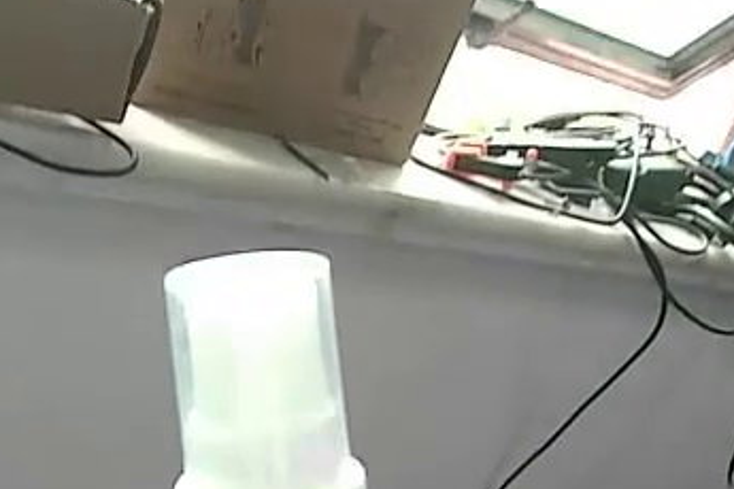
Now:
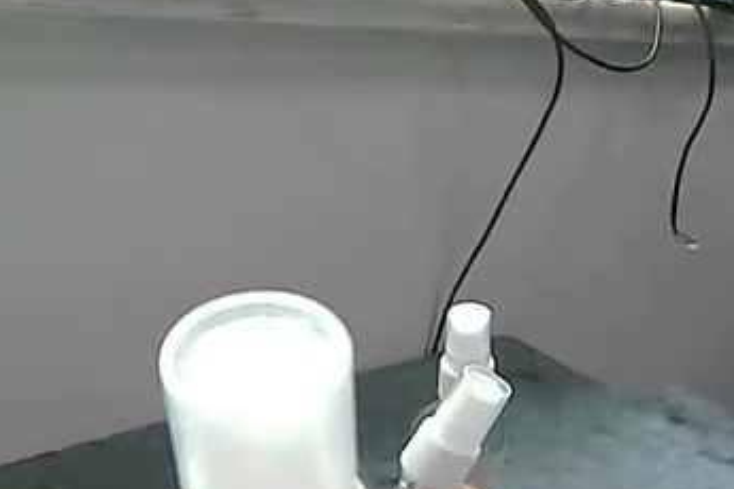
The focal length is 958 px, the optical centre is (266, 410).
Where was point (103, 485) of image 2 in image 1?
out of view
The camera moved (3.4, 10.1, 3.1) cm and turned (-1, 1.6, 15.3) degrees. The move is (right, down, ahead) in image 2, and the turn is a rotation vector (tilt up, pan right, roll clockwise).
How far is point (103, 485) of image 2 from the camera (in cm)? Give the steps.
Match in image 1: out of view, so can't triangulate
Depth by eye ≈ 60.4 cm
